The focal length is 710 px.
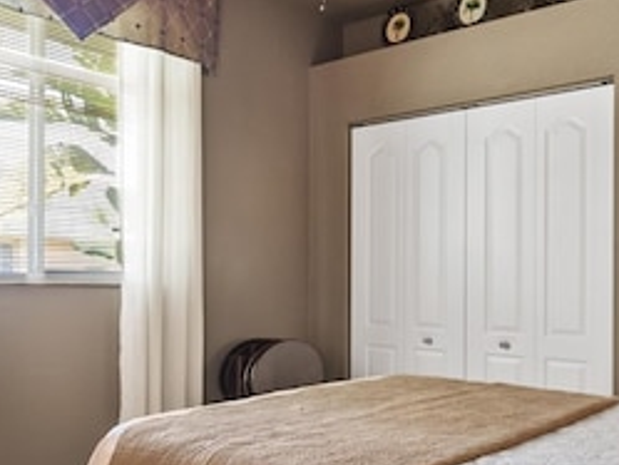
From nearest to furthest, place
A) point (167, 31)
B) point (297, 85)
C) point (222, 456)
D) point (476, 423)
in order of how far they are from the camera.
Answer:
point (222, 456) → point (476, 423) → point (167, 31) → point (297, 85)

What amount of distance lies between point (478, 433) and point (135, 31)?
2521 mm

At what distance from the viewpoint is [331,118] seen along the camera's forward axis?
4.50m

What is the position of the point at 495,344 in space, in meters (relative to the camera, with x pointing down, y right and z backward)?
(0.58, 0.94, -3.67)

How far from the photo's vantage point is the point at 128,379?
330cm

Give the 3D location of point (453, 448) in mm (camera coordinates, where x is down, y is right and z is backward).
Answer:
(498, 326, -1611)

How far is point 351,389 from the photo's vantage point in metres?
2.45

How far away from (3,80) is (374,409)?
212 cm

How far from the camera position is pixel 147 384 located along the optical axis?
11.0 ft

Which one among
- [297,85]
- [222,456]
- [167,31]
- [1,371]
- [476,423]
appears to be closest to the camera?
[222,456]

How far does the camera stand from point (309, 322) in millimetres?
4483

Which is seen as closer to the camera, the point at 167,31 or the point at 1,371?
the point at 1,371

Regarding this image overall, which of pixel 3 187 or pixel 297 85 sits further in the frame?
pixel 297 85

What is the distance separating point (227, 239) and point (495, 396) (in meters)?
2.00

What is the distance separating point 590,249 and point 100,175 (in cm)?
235

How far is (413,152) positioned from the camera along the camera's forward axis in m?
4.05

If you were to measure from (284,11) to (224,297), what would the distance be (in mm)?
1789

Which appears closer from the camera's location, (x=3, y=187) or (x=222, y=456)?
(x=222, y=456)

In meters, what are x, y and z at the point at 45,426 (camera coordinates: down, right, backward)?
(0.88, -1.19, -3.07)

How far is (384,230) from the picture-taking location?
415 centimetres

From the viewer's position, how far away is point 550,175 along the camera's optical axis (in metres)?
3.58

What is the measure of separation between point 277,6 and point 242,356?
210cm

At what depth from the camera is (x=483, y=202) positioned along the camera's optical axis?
12.3 feet
